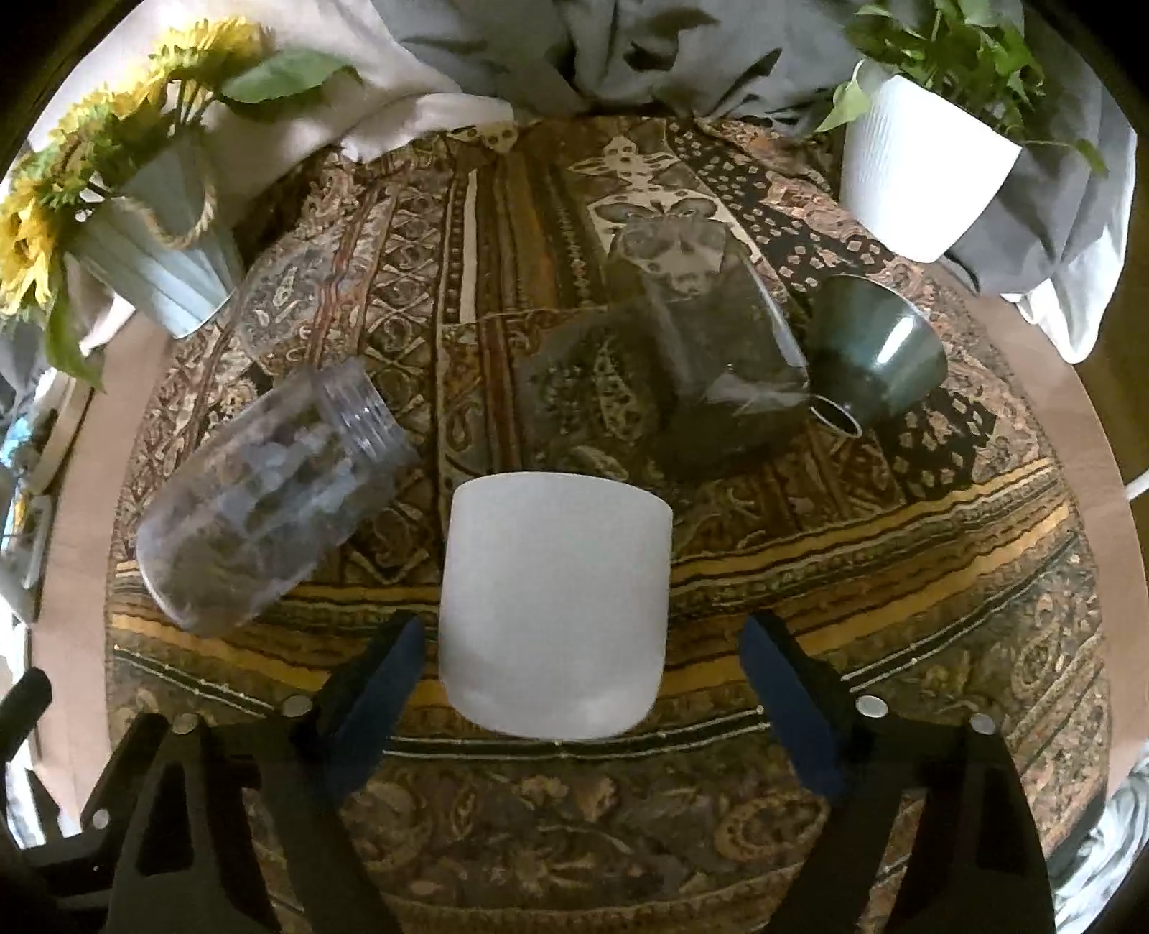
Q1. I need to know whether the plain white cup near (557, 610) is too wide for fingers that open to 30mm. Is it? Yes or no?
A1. yes

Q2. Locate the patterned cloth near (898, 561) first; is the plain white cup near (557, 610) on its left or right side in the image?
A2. left

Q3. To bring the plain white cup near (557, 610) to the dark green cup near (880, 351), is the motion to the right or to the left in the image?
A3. right

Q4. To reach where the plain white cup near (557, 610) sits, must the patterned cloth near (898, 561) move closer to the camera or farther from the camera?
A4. closer

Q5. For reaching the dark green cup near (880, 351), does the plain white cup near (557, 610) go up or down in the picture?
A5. up

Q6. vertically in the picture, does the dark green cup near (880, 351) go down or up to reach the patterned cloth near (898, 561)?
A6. down

